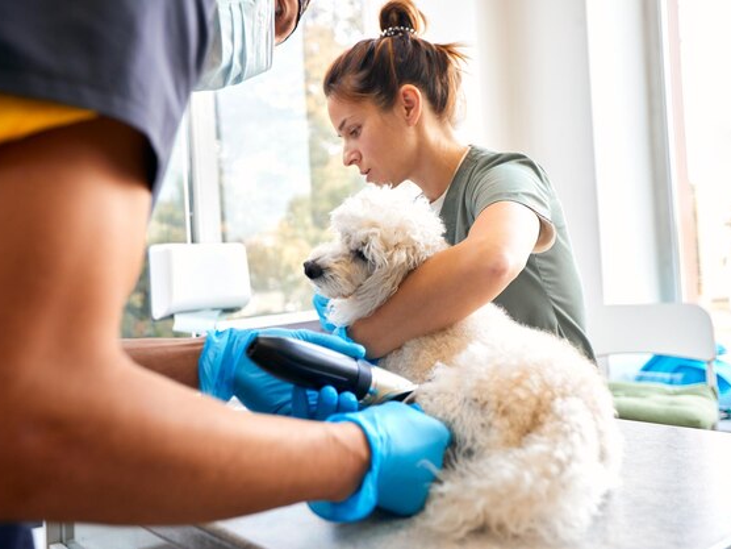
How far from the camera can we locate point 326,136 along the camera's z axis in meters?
2.37

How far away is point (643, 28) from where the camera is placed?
2.75 meters

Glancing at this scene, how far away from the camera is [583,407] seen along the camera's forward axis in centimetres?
58

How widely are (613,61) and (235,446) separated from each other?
2.74 meters

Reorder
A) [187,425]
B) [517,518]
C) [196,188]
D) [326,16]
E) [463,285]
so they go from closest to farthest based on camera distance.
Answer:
[187,425], [517,518], [463,285], [196,188], [326,16]

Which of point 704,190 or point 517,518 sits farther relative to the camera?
point 704,190

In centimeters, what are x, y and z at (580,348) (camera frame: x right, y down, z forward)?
(43, 15, 127)

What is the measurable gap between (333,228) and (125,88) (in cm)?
89

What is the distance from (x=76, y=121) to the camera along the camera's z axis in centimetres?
30

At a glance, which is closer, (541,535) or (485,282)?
(541,535)

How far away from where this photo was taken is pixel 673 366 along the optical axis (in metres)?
2.39

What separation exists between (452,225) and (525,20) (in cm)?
179

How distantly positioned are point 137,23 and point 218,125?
73.3 inches

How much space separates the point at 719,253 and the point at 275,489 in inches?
102

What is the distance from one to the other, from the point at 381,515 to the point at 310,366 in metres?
0.15

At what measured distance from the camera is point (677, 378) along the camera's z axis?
2.36 metres

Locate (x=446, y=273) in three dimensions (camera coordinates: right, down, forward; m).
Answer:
(0.12, 0.00, 0.93)

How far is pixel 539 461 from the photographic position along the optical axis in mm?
525

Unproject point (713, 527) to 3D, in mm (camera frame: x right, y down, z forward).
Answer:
(302, 219, 550)

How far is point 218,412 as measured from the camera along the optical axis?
364mm

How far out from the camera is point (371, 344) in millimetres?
987

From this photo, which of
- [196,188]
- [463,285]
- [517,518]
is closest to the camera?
[517,518]
